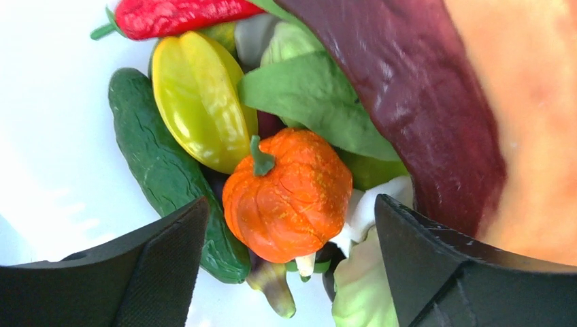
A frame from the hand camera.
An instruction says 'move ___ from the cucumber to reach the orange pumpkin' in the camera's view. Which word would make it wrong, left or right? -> left
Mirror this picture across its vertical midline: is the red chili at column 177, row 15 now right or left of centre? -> right
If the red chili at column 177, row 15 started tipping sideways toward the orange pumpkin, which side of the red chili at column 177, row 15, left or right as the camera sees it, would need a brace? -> right
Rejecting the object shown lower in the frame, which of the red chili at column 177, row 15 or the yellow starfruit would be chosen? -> the red chili
